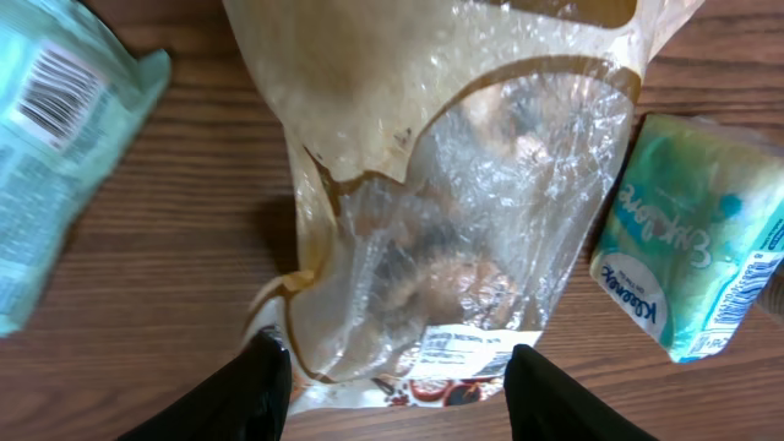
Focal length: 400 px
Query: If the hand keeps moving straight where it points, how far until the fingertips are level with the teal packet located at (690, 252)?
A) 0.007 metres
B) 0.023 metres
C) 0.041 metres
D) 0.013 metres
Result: C) 0.041 metres
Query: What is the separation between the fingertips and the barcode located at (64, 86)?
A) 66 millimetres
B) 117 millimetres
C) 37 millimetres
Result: B) 117 millimetres
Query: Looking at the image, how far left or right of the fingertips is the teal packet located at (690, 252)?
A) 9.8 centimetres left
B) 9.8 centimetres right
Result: B) 9.8 centimetres right
